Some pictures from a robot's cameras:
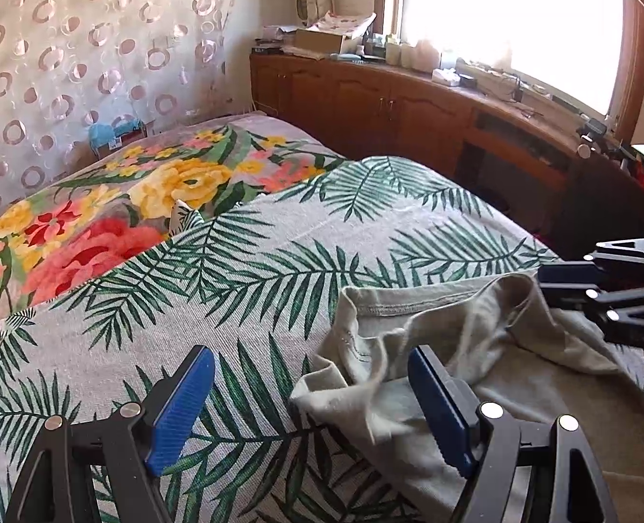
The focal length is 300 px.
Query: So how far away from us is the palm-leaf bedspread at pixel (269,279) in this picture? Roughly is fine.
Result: 0.18 meters
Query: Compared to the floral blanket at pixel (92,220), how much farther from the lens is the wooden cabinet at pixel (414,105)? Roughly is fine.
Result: 0.50 meters
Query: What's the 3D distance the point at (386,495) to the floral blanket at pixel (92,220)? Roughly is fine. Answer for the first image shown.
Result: 0.81 meters
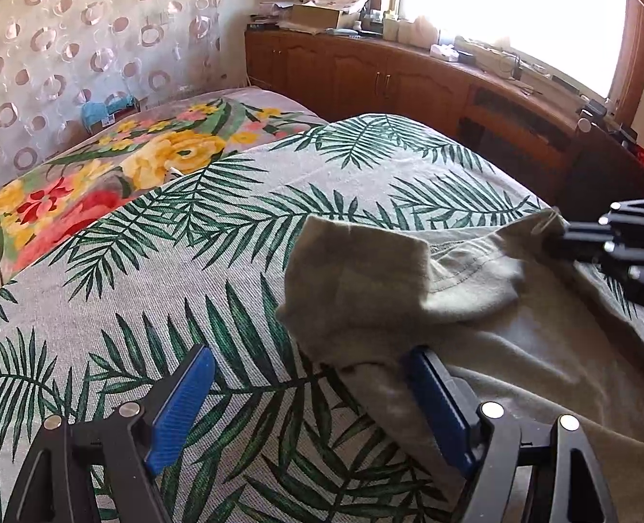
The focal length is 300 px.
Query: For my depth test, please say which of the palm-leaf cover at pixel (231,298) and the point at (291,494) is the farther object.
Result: the palm-leaf cover at pixel (231,298)
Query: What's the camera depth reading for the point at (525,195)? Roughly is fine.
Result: 0.21 meters
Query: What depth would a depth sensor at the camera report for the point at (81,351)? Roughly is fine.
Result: 0.10 meters
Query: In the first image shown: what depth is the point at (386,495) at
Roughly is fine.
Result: 0.10 meters
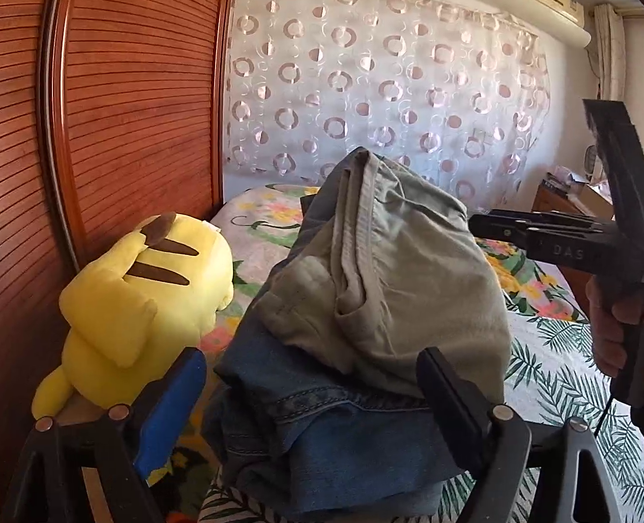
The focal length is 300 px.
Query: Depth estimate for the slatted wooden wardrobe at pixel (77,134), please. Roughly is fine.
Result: 0.35 meters
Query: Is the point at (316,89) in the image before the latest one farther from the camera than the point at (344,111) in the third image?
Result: no
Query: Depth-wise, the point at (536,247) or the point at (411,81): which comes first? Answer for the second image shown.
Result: the point at (536,247)
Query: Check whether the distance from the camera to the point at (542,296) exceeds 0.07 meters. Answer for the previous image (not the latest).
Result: yes
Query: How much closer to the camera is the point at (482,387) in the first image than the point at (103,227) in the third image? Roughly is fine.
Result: 0.34 meters
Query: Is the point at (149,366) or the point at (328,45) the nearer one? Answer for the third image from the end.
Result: the point at (149,366)
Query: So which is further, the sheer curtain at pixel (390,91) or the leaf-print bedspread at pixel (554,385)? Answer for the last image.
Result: the sheer curtain
